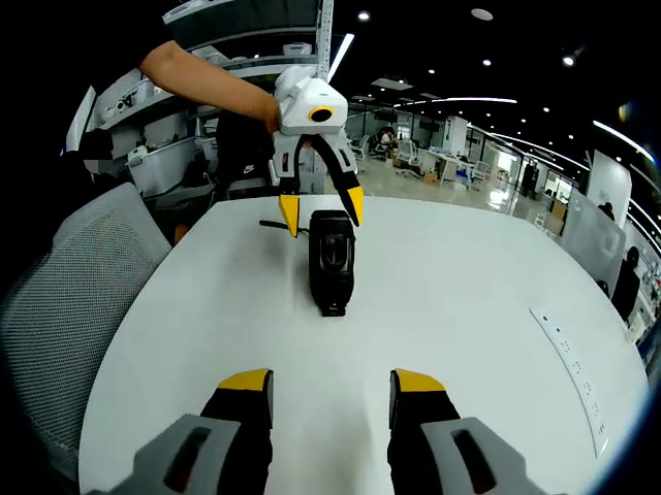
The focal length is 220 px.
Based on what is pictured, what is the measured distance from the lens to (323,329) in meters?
0.202

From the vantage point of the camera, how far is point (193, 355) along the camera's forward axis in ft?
0.516

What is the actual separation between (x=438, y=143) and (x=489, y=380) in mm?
6244

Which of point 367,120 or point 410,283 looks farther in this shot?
point 367,120

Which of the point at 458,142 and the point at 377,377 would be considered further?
the point at 458,142

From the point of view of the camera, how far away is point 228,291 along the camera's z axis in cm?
23.6

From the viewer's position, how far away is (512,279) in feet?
0.937

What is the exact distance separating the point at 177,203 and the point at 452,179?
15.711ft

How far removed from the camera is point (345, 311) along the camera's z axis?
0.724 ft

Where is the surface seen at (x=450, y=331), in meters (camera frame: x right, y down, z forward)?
(0.127, 0.072, 0.201)

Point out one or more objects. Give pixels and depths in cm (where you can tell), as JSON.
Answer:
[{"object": "mesh office chair", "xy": [62, 310]}, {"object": "tape measure", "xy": [331, 259], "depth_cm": 21.5}]

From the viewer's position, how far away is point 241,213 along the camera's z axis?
0.439m

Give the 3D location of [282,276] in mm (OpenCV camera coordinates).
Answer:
(-62, 16, 266)

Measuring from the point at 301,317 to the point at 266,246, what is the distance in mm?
154

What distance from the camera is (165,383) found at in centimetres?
12.6

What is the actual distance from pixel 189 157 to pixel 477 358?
1666 millimetres

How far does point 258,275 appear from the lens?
0.867ft

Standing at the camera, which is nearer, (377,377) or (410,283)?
(377,377)
